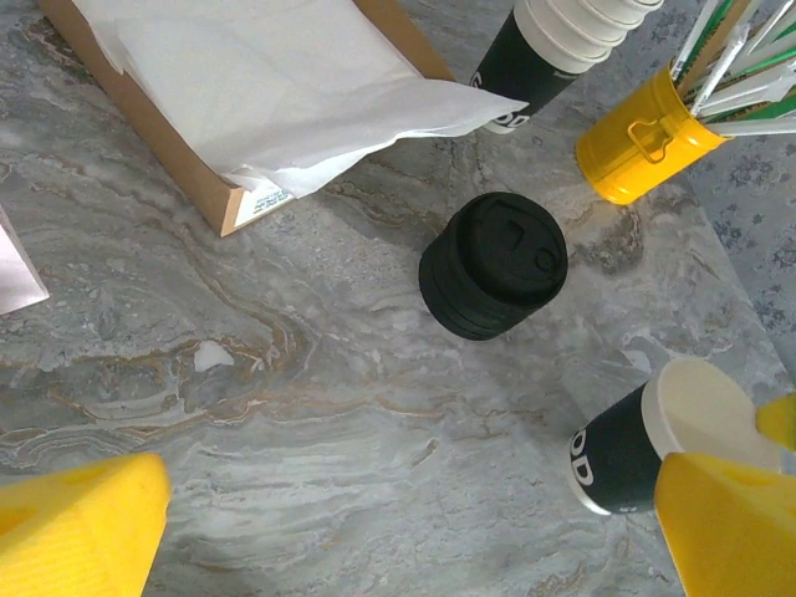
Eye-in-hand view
Operator: After releasing the cup, which way in the camera image should the wrist move to get to the round black lid, left or right?
Robot: left
Operator: Suppose the image is rotated so its right edge becomes the top edge. Would the cup be above or below the round black lid?
Robot: above
